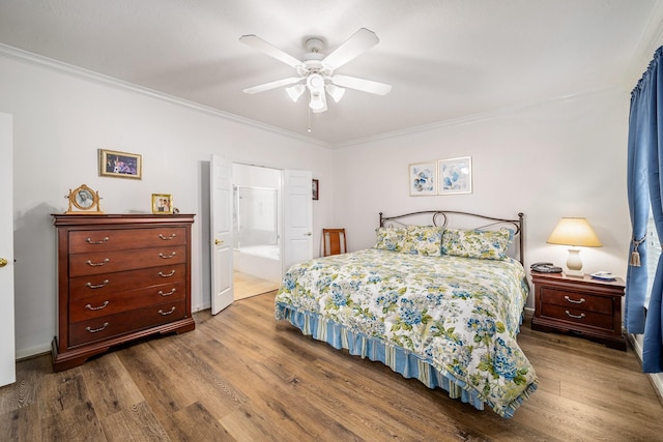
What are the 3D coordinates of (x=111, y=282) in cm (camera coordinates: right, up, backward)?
(-194, -54, -243)

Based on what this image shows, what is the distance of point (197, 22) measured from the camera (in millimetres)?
1938

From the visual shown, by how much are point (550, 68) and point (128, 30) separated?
11.6ft

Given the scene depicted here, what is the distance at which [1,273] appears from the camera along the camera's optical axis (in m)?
1.95

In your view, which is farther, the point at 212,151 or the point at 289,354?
the point at 212,151

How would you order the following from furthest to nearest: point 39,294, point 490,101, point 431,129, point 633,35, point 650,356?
1. point 431,129
2. point 490,101
3. point 39,294
4. point 633,35
5. point 650,356

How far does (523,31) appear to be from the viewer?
2.00m

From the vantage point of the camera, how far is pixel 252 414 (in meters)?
1.74

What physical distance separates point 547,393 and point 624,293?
1.36m

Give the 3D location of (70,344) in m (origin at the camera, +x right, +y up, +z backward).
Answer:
(-2.09, -0.99, -2.22)

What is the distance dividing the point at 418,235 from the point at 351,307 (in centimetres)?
182

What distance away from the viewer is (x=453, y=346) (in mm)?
1770

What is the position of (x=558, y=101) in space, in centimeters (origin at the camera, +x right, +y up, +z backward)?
(262, 137, -319)

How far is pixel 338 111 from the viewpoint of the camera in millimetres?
3607

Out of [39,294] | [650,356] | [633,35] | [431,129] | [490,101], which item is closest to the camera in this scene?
[650,356]

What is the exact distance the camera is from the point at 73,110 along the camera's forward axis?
2594mm

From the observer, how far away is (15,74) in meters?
2.33

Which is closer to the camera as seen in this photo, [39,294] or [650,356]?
[650,356]

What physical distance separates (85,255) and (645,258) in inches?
179

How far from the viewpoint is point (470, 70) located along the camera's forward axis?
2570 mm

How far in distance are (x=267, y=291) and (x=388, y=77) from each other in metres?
3.48

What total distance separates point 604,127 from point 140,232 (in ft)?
15.9
